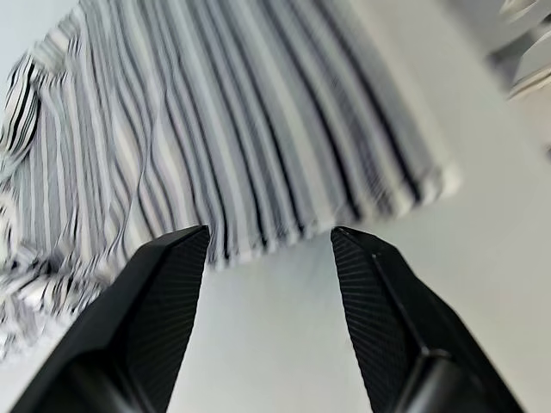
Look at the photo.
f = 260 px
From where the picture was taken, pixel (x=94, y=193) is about 0.227 metres away.
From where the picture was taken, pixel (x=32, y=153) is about 0.289 metres away.
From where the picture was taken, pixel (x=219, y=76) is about 0.168 metres away.
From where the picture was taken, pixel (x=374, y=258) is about 0.067 metres away.
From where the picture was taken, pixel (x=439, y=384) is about 0.052 metres away.
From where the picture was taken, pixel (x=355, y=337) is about 0.077 metres away.
